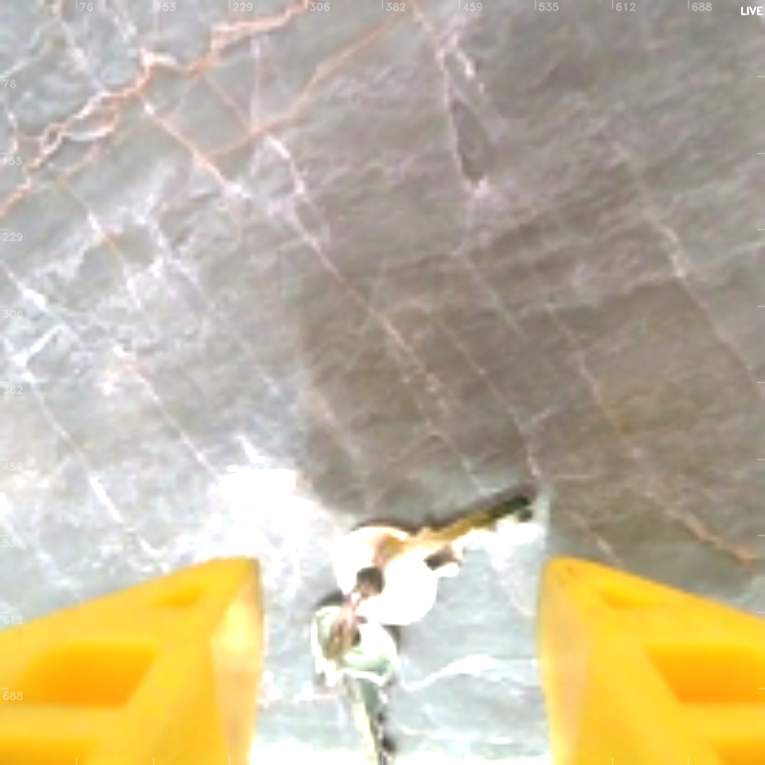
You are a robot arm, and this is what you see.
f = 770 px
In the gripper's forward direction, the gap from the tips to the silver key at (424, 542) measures 1.0 cm.
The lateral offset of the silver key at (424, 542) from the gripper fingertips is 0.3 cm to the right.
